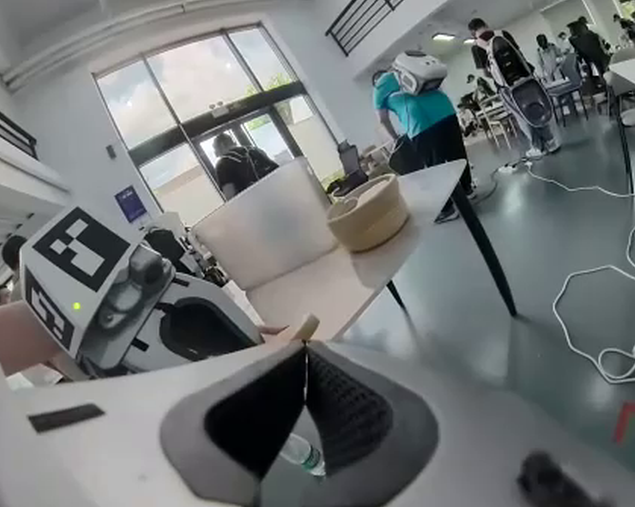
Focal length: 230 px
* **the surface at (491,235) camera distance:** 1.39 m.
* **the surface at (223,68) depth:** 3.31 m.
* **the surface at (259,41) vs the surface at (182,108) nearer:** The surface at (182,108).
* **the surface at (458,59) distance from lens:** 4.12 m.
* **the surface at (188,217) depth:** 3.27 m.
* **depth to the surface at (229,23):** 3.08 m.
